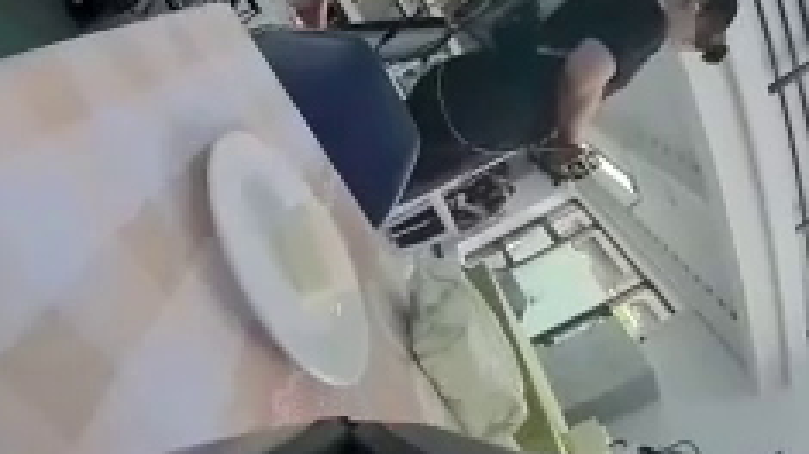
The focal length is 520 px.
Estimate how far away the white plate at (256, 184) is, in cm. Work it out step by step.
Physical size ≈ 14.6 cm
Edge pixels: (227, 134), (352, 384)
Size in the image = √((352 − 227)² + (384 − 134)²) = 280 px
Distance from the camera = focal length × physical size ÷ size in the image = 520 × 14.6 ÷ 280 = 27.1 cm
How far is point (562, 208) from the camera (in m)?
4.874
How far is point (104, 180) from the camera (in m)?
0.171
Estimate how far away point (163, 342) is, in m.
0.157
